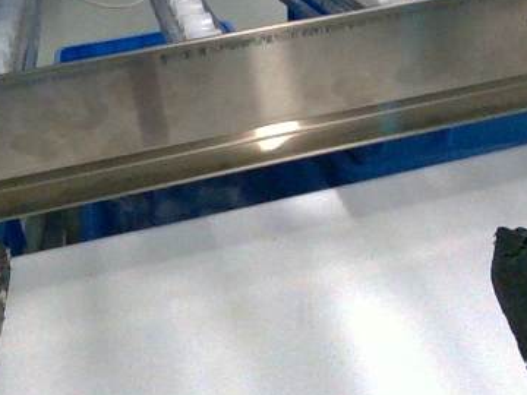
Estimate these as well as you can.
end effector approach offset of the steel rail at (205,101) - 234 mm.
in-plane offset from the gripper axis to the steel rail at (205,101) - Left 6 mm, down 100 mm.
